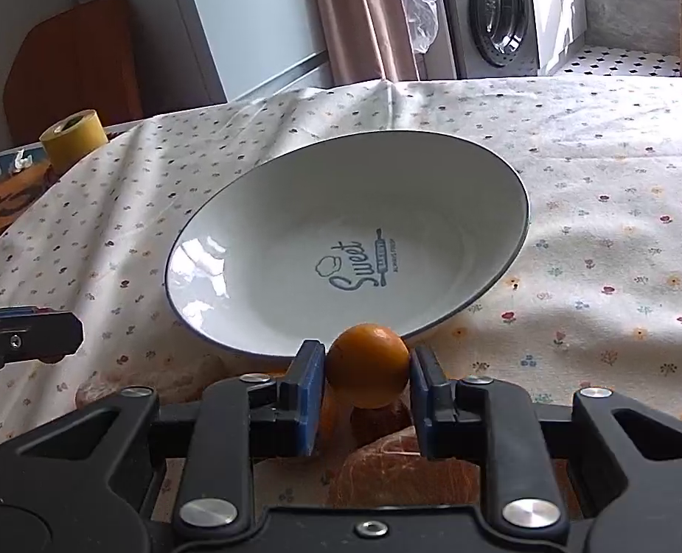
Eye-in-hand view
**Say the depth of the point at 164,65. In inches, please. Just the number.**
43.7

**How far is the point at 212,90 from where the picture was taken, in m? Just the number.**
1.074

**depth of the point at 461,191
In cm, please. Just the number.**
32.3

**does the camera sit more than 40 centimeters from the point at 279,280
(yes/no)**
no

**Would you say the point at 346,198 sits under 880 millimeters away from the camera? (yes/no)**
yes

